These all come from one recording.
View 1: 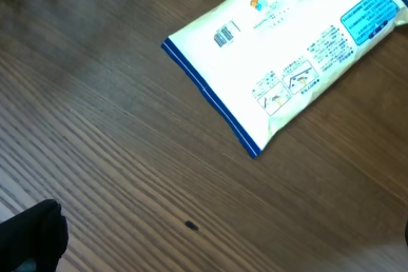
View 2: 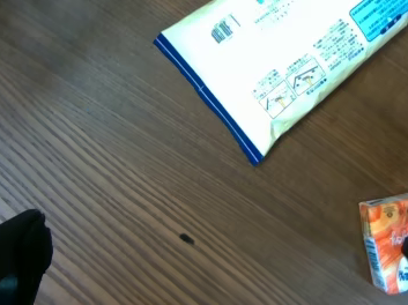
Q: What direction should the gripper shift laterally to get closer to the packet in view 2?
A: right
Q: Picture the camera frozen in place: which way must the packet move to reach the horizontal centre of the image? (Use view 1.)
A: left
